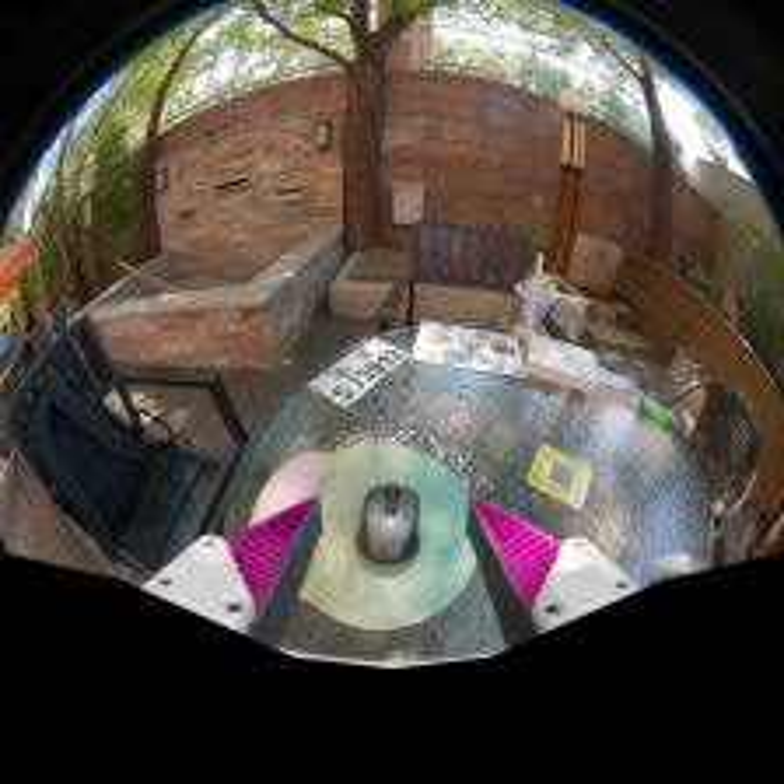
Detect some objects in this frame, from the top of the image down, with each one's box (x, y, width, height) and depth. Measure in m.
1. white box: [392, 182, 35, 42], 2.615 m
2. brown wooden bench: [374, 220, 162, 112], 1.139 m
3. clear plastic cup: [511, 280, 45, 60], 0.570 m
4. colorful printed paper: [413, 322, 112, 56], 0.582 m
5. white box: [525, 332, 73, 64], 0.521 m
6. green round mouse pad: [301, 444, 175, 186], 0.249 m
7. yellow card: [525, 444, 67, 67], 0.361 m
8. gray computer mouse: [357, 483, 63, 81], 0.274 m

